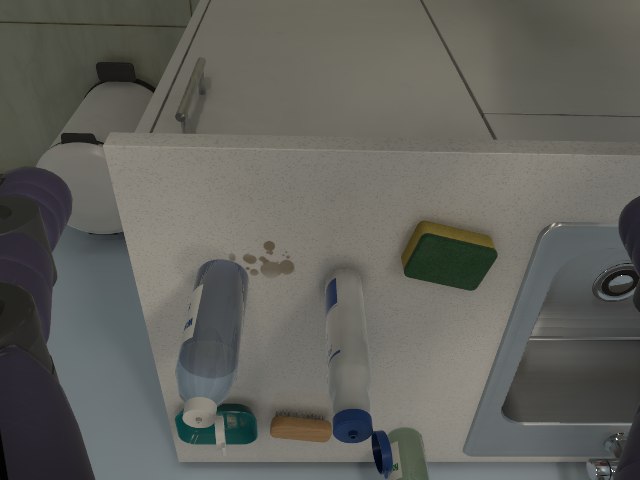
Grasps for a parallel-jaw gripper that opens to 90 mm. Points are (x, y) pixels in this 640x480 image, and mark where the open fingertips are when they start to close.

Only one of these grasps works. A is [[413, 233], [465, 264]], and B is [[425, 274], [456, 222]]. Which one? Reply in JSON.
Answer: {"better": "B", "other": "too_narrow"}

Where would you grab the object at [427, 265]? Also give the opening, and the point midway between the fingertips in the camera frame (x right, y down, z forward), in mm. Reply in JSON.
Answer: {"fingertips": [[399, 265], [445, 220]], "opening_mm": 82, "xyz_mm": [119, 4, 660]}

